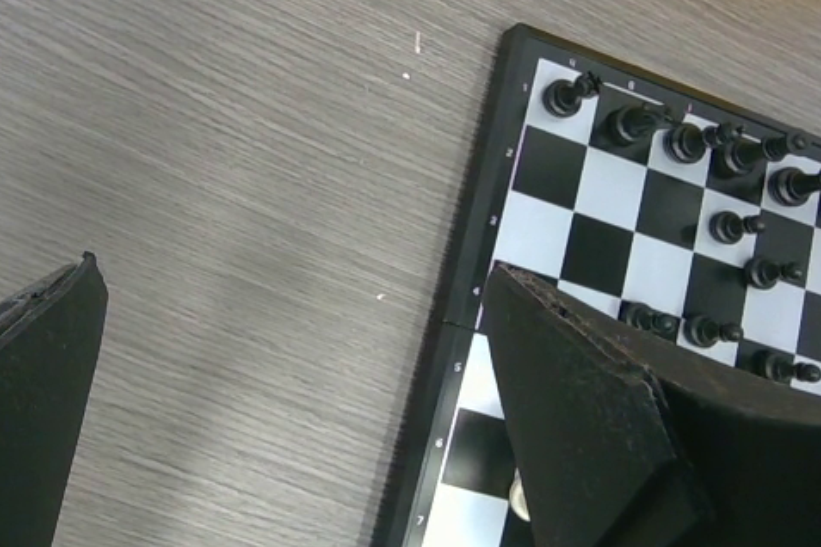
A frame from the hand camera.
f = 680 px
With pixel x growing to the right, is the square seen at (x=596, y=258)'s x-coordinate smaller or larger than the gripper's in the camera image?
larger
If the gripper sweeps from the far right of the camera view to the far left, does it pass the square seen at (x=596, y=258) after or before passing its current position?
before
